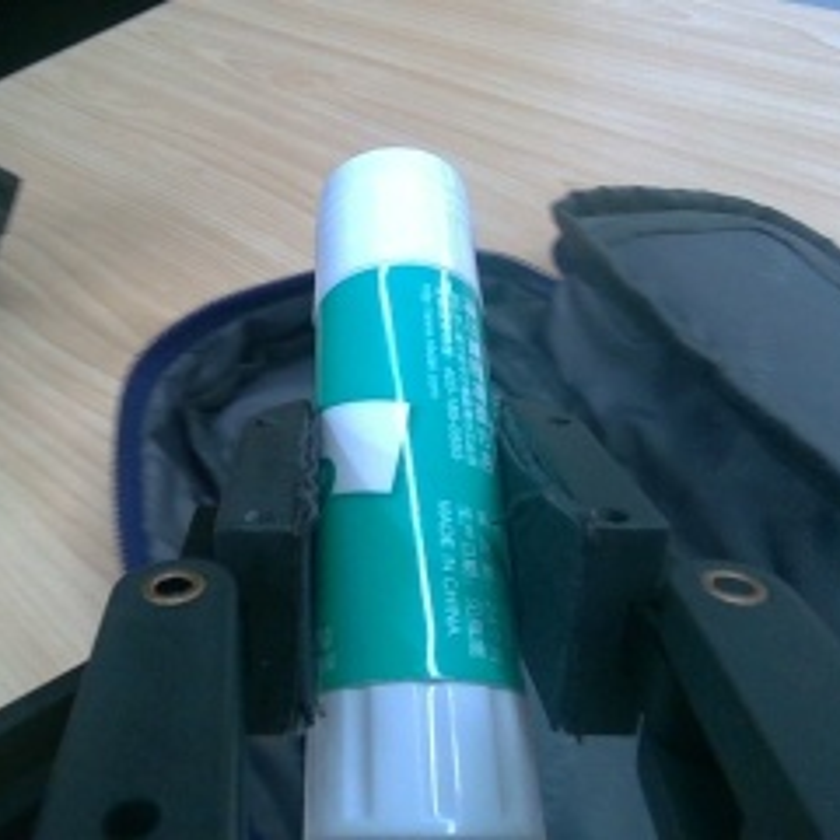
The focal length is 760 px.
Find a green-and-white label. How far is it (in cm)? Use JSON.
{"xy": [411, 586], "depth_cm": 8.2}
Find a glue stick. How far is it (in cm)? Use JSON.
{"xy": [418, 740], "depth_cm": 7.4}
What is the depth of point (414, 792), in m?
0.07
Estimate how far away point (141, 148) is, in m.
0.37
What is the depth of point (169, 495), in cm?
19.1
